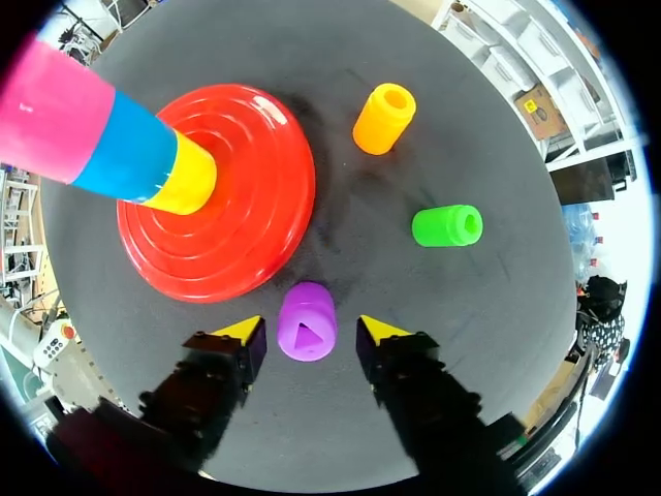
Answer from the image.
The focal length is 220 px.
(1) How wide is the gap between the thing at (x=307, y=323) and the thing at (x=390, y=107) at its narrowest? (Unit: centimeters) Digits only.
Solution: 9
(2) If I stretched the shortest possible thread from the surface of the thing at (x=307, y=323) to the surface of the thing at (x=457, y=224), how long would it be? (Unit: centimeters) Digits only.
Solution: 7
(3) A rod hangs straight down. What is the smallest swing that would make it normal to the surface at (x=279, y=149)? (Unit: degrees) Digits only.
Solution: 3
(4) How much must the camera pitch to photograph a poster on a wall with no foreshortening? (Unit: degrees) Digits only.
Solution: 86
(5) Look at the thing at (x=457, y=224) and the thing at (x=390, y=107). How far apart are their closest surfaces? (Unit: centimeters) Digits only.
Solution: 5
